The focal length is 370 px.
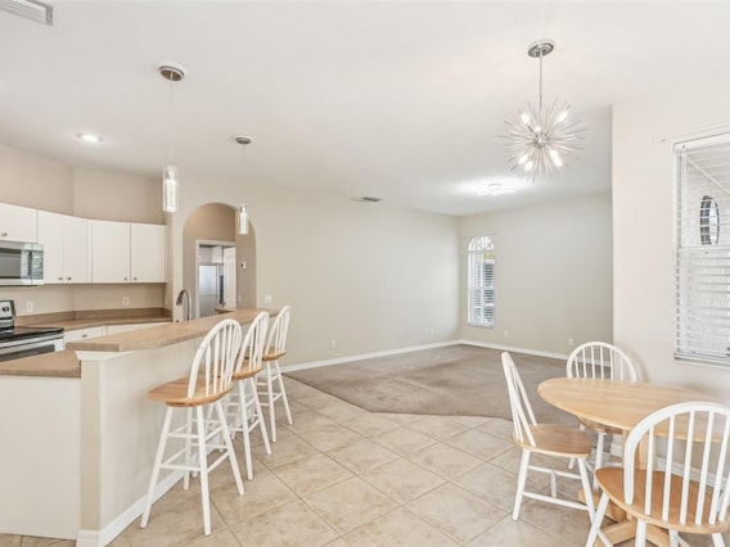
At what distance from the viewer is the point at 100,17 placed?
6.36ft

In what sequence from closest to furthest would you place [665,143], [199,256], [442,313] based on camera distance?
[665,143]
[199,256]
[442,313]

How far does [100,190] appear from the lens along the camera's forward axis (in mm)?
4653

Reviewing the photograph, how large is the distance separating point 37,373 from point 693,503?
3256 millimetres

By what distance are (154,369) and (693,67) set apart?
13.3ft

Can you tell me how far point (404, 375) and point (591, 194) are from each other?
4232 millimetres

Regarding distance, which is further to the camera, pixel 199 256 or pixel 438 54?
pixel 199 256

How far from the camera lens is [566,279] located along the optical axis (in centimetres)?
656

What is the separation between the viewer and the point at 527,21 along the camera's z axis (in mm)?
1994

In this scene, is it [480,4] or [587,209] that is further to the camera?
[587,209]

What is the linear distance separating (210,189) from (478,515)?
4.67m

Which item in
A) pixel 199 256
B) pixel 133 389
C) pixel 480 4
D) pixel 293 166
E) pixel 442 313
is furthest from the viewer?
pixel 442 313

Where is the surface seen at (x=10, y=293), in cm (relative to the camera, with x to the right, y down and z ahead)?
(-362, 20, 378)

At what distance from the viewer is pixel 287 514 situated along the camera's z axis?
226 centimetres

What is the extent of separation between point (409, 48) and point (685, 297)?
2577mm

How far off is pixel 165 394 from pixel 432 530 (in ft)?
5.65

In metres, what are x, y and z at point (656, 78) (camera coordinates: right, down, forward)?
(2.02, -1.35, 2.62)

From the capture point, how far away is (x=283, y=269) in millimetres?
5647

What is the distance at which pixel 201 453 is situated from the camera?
6.83 feet

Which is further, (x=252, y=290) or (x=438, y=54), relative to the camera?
(x=252, y=290)

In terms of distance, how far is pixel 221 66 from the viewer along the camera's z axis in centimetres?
239

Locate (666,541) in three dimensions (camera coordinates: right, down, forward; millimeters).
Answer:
(1553, 1381, 1953)

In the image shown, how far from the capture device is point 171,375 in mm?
2628
